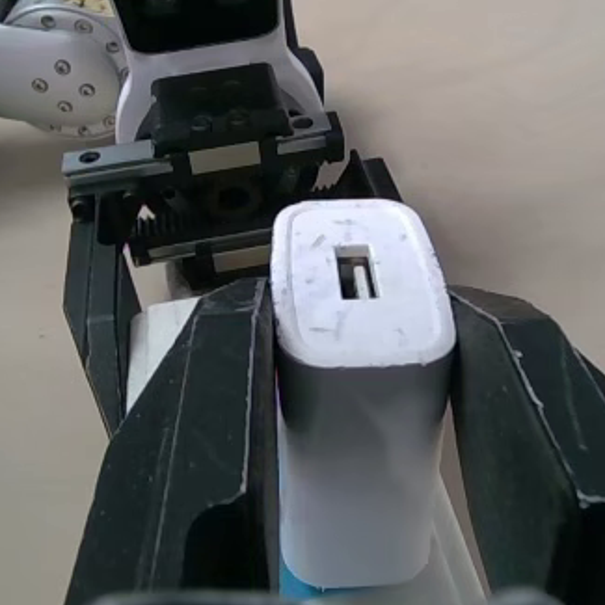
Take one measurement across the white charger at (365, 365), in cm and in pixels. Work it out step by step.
Actual size ≈ 5.9 cm
Endpoints: (359, 200), (374, 587)
Apparent size = √((374 - 359)² + (587 - 200)²) = 387 px
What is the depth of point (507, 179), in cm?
26.9
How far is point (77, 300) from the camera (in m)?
0.177
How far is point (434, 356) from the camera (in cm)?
8.6
